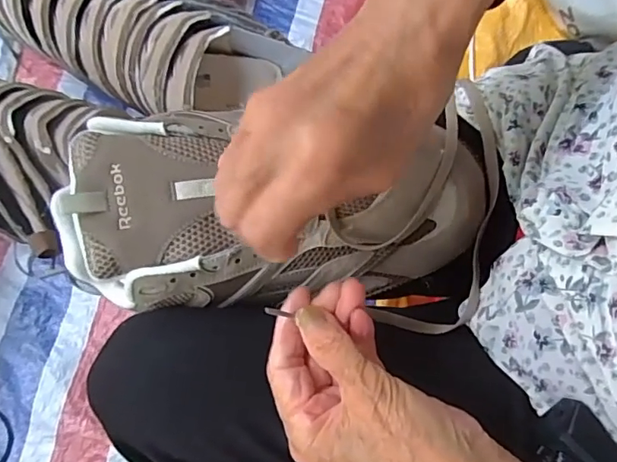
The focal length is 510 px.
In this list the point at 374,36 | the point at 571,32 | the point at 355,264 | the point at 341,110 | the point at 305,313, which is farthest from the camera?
the point at 571,32

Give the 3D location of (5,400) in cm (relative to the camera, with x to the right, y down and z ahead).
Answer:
(-45.6, 25.9, 78.2)

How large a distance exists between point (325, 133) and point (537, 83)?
245 mm

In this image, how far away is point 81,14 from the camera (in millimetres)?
768

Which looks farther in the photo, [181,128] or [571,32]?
[571,32]

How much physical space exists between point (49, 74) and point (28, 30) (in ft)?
0.25

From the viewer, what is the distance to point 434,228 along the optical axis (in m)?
0.34

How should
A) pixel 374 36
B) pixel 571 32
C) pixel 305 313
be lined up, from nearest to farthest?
pixel 374 36 → pixel 305 313 → pixel 571 32

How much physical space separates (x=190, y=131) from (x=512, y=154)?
0.21m

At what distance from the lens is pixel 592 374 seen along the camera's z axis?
26.6cm

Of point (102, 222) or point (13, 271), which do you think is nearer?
point (102, 222)

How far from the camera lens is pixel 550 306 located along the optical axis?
0.28 metres

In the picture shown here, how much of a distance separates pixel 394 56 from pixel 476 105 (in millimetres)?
172

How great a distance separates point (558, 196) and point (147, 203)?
9.12 inches

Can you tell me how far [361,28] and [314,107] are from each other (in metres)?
0.05

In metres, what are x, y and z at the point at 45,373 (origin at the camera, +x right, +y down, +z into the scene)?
(-0.396, 0.218, 0.781)

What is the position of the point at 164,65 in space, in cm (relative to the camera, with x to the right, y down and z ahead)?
(-19.8, -22.7, 74.9)

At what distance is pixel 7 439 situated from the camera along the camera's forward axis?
76.8cm

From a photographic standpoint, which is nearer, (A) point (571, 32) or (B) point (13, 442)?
(B) point (13, 442)

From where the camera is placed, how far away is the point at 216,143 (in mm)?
328

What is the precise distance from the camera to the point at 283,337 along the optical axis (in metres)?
0.28

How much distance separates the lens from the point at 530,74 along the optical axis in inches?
15.05

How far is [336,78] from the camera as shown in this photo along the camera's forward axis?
0.21 meters
